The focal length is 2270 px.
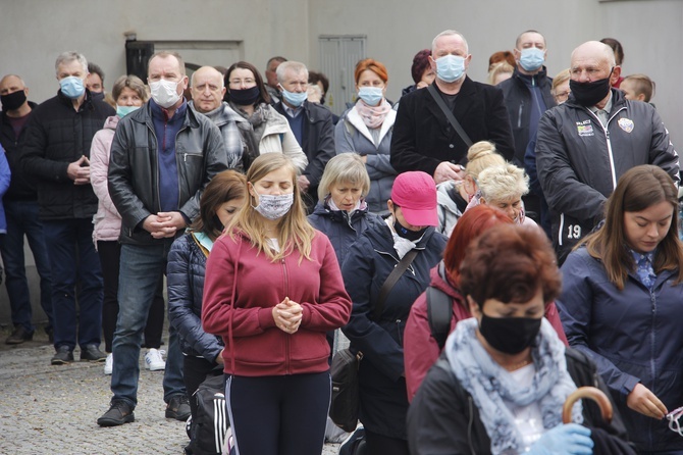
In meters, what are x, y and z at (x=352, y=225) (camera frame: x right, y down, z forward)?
(0.07, -0.01, 14.24)

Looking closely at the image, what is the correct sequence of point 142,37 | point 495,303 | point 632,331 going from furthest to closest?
1. point 142,37
2. point 632,331
3. point 495,303

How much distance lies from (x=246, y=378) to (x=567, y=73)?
986 centimetres

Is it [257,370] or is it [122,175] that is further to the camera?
[122,175]

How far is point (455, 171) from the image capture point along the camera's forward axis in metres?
16.0

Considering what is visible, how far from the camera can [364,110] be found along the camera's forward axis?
2003 cm

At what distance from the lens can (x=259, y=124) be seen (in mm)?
18672

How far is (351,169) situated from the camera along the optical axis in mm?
14242

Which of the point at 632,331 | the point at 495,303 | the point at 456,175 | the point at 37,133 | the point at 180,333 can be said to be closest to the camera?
the point at 495,303

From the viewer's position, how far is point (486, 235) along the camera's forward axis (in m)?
6.86

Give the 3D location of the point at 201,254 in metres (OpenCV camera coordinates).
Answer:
(-0.83, 0.16, 13.52)

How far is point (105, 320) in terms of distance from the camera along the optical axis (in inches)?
744

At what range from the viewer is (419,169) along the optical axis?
660 inches

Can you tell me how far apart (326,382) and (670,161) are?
4857 millimetres

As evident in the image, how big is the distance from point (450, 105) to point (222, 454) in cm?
595

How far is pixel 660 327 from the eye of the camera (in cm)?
957

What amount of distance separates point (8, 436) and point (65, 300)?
14.5 feet

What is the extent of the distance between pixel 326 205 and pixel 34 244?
8.39 m

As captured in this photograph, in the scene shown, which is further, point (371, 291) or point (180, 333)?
point (180, 333)

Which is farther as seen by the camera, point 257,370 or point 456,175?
point 456,175

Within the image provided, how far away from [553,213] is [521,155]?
4.39m

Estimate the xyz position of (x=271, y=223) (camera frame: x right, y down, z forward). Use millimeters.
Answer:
(-336, -17, 10922)

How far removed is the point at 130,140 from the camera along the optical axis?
15562 mm
